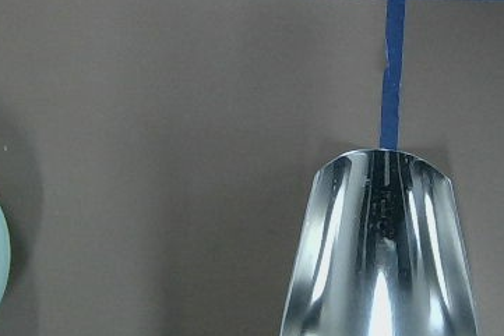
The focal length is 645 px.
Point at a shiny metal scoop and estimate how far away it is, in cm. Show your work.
Pixel: (380, 307)
Edge pixels: (288, 294), (472, 294)
Span in pixels = 472 - 288 = 184 px
Real span ≈ 9.4 cm
Distance = focal length × real span / span in pixels = 645 × 9.4 / 184 = 33.0 cm
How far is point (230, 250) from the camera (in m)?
0.362
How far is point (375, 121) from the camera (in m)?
0.357
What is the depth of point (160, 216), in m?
0.367
